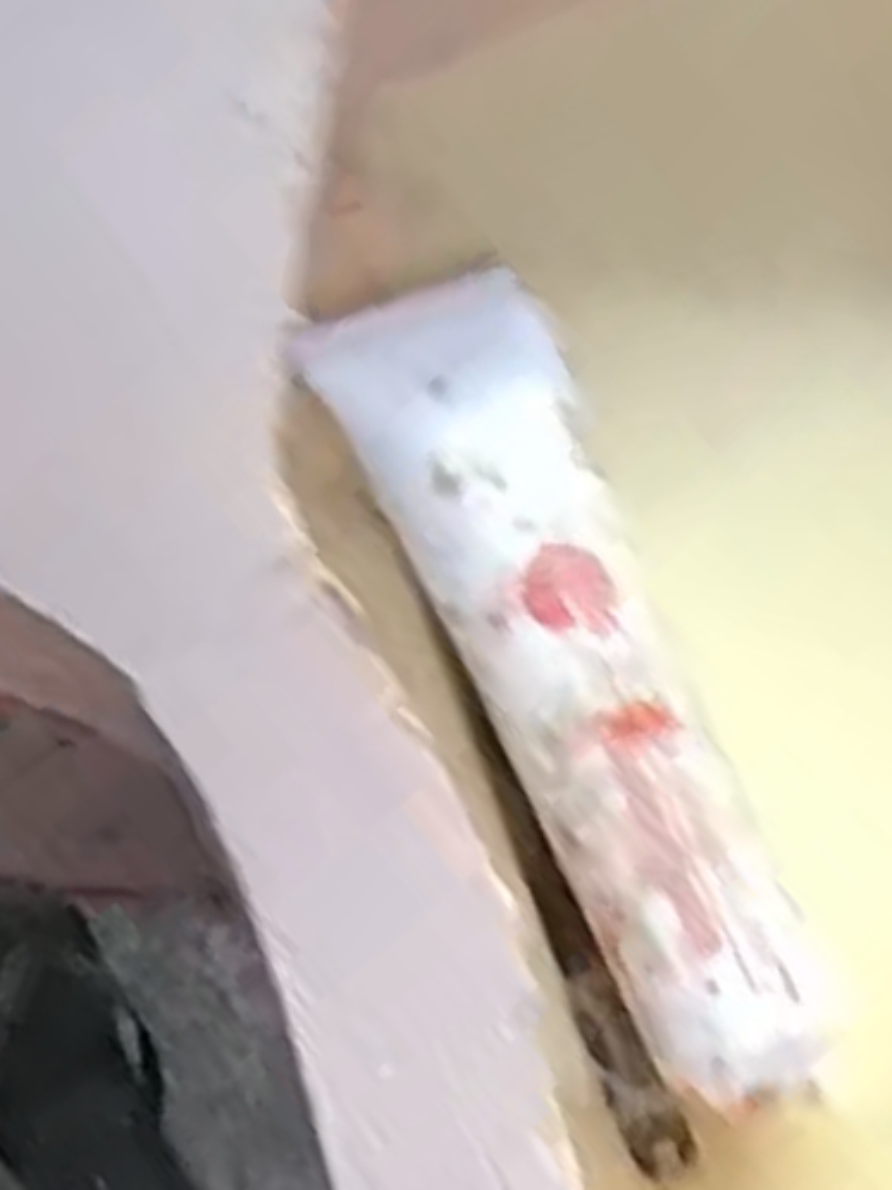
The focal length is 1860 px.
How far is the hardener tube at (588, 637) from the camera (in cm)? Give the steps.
Endpoints: (397, 298), (808, 1086)
Actual size ≈ 16.4 cm
Apparent size = √((808 - 397)² + (1086 - 298)²) = 889 px
Depth = focal length · actual size / apparent size = 1860 · 16.4 / 889 = 34.3 cm
